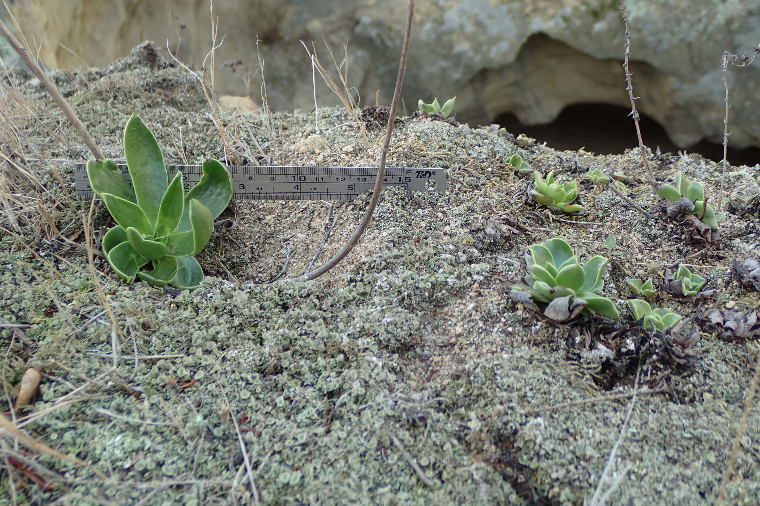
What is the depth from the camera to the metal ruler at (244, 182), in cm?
53.2
